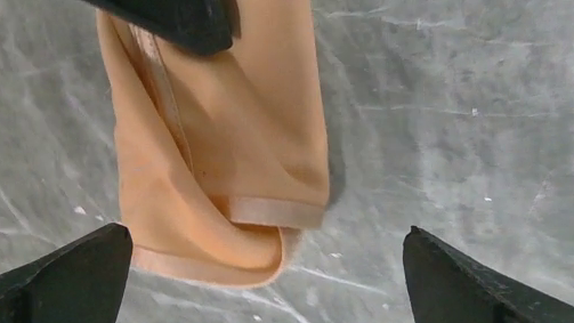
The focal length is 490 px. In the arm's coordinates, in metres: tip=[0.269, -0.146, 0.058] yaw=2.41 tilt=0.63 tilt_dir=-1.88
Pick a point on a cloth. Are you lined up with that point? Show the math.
Cloth: at (220, 130)
Spot straight below the gripper: (286, 205)
Offset right in the picture: about -0.026 m
Offset up in the picture: about 0.023 m
Picture right, in the arm's axes = (cos(yaw), sin(yaw)) = (cos(2.41), sin(2.41)) = (-0.744, 0.668)
Picture up, in the arm's axes = (-sin(yaw), cos(yaw)) = (-0.668, -0.744)
Move = offset right * picture right + offset up * picture up = -0.026 * (-0.744, 0.668) + 0.023 * (-0.668, -0.744) = (0.004, -0.034) m
New position = tip + move = (0.269, -0.146) + (0.004, -0.034) = (0.273, -0.180) m
Length of the move = sqrt(0.004^2 + (-0.034)^2) = 0.034 m
Lined up (within 0.02 m)? 0.034 >= 0.02, so no
